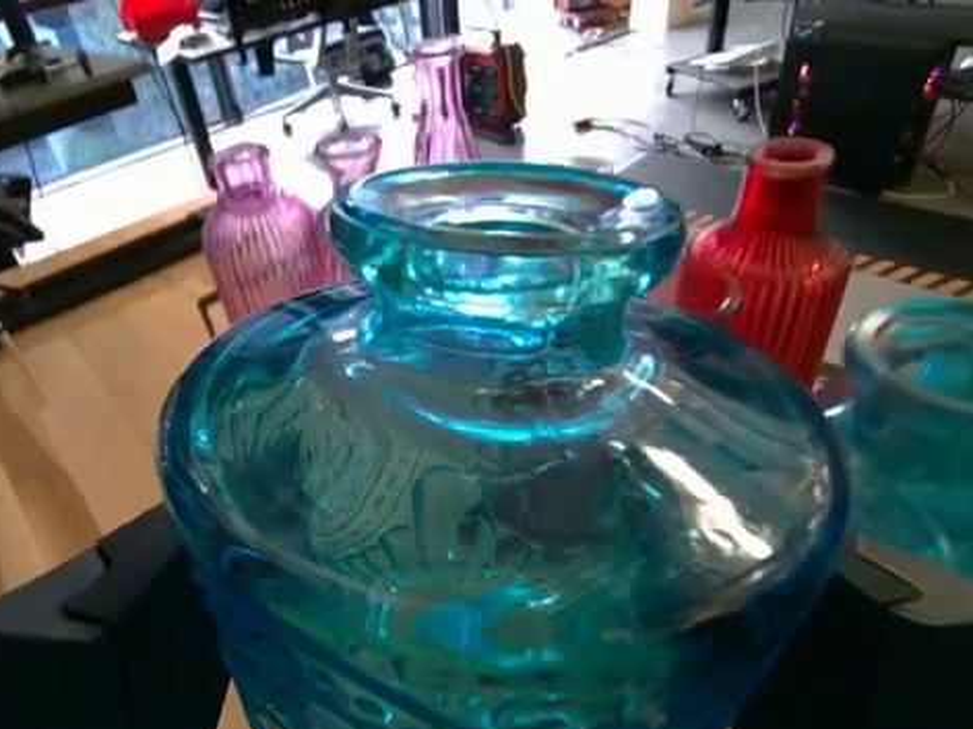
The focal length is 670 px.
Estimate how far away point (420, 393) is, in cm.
7.2
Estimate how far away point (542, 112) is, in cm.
348.5
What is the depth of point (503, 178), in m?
0.09
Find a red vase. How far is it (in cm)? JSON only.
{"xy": [765, 246], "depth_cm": 24.6}
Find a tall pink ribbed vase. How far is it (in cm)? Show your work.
Location: (261, 228)
Opposite edges: (204, 245), (305, 205)
Apparent size = √((305 − 204)² + (245 − 205)²) = 109 px
Physical size ≈ 5.5 cm
Distance = focal length × physical size ÷ apparent size = 670 × 5.5 ÷ 109 = 33.8 cm
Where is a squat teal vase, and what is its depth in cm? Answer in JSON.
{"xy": [503, 478], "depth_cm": 6.5}
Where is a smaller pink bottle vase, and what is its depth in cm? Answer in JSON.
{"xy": [348, 151], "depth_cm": 36.1}
